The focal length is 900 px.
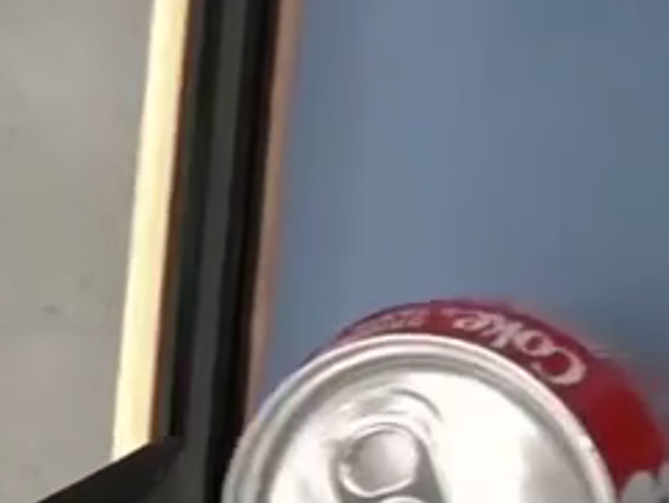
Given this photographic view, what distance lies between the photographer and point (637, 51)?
226 millimetres

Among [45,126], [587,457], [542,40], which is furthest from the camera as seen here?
[45,126]

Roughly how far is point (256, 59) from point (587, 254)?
10.8cm

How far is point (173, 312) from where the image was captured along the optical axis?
25.3 cm

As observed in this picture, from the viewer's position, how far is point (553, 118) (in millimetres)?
232

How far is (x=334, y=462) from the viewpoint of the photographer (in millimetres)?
110

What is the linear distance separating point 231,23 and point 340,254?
72mm

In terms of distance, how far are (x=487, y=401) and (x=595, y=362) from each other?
1.7 cm

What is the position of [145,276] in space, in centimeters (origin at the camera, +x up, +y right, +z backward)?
(-0.7, -5.3, -25.9)

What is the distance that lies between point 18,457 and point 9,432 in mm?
39

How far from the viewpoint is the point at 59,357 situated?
1.28 m

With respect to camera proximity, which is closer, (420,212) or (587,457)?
(587,457)

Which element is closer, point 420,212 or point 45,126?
point 420,212

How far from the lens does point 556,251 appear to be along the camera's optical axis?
227mm

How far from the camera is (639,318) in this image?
21.6cm

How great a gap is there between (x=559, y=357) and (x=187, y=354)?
0.523 feet

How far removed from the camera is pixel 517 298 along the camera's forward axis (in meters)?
0.23

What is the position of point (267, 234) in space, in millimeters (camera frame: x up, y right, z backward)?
(4, -18, -259)

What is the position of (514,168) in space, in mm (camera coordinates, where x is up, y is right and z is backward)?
(22, 48, -235)

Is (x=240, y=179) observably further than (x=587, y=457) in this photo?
Yes

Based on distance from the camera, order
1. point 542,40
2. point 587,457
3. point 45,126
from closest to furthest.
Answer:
point 587,457 < point 542,40 < point 45,126

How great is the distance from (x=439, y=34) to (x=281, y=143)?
0.05m

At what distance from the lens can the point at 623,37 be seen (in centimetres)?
22.8
